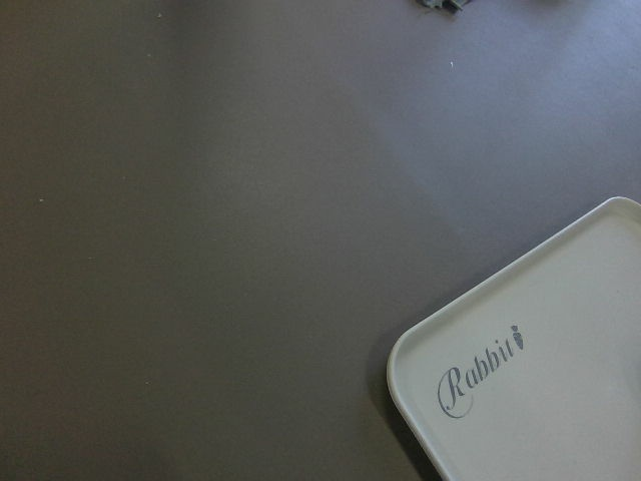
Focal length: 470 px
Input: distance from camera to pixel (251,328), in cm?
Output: Pixel (251,328) sits about 28.6 centimetres away.
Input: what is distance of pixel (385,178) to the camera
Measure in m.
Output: Roughly 0.365 metres.
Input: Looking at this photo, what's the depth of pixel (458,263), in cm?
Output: That's 34.7 centimetres.
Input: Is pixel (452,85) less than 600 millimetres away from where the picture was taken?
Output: yes
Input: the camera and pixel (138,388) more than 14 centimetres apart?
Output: yes
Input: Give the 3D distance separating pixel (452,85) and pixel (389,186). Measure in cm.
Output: ~14.4 centimetres
